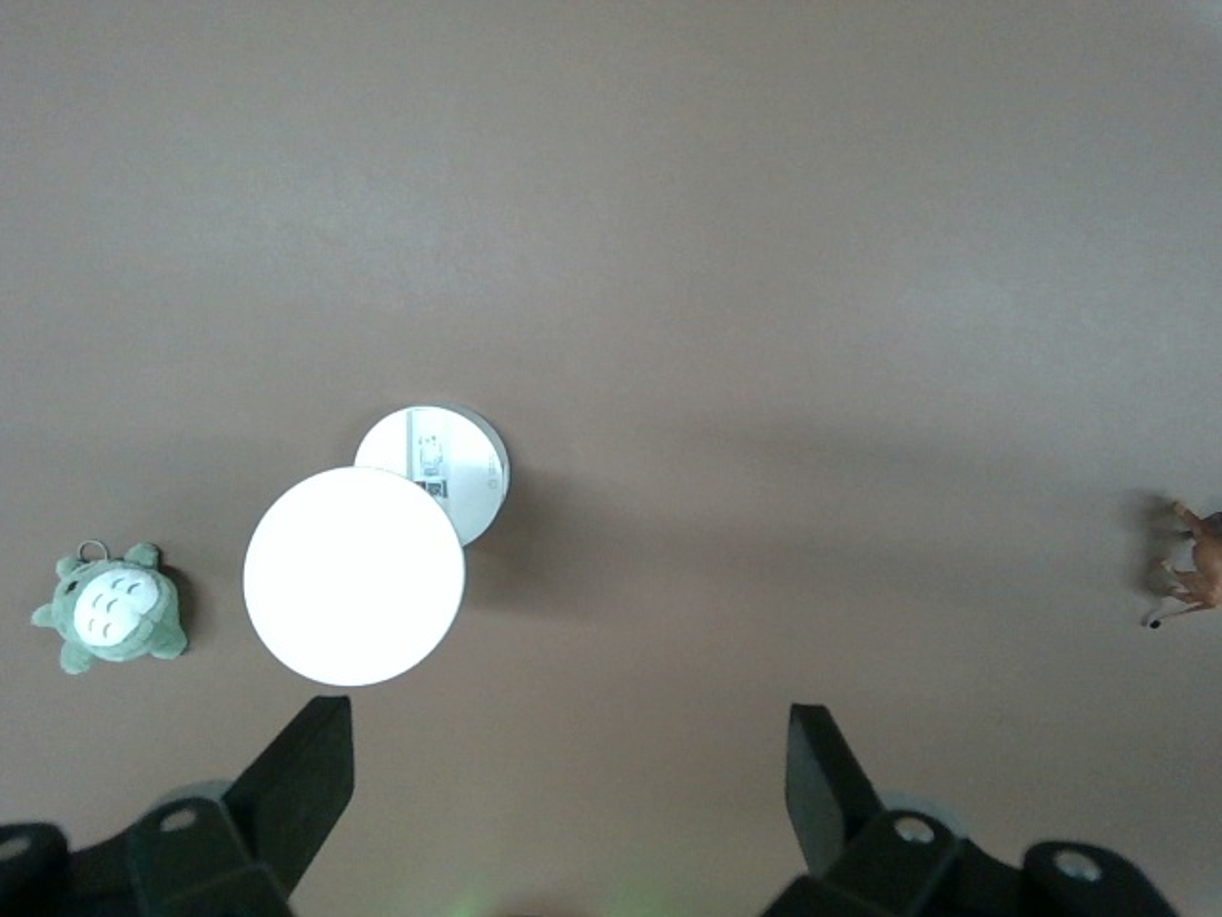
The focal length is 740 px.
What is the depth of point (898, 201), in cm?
57.4
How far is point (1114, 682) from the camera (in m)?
0.66
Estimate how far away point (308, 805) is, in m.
0.13
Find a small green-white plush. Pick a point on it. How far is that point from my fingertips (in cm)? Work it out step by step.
Where the fingertips would meet: at (570, 746), depth ≈ 16.4 cm
Small green-white plush: at (111, 610), depth ≈ 57.0 cm
Forward = object depth - fingertip depth = 57.0 - 16.4 = 40.6 cm
Right of the fingertips ≈ -38.2 cm
Down from the fingertips ≈ 4.9 cm
Distance = √(forward² + right² + down²) = √(40.6² + (-38.2)² + 4.9²) = 56.0 cm
